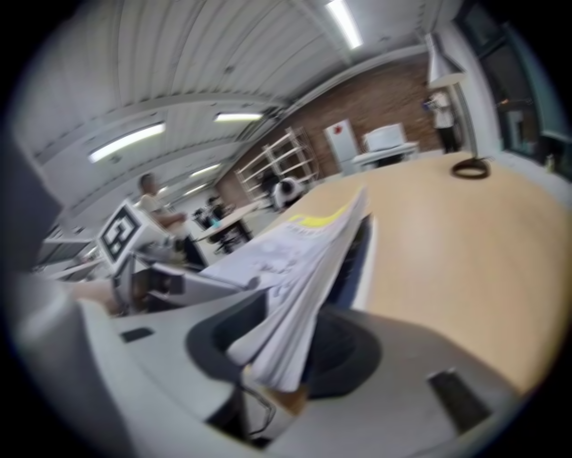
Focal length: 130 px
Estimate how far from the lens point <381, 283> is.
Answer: 15.4 cm.
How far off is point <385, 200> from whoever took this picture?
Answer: 33.3 cm.
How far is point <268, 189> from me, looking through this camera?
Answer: 295.4 cm.
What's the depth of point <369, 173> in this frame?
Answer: 65.2 cm.
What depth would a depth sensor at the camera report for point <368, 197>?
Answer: 40.8 cm.
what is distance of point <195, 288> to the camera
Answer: 10.4 cm.
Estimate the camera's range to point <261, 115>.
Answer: 260.0 cm.
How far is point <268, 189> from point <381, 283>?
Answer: 299.8 cm.
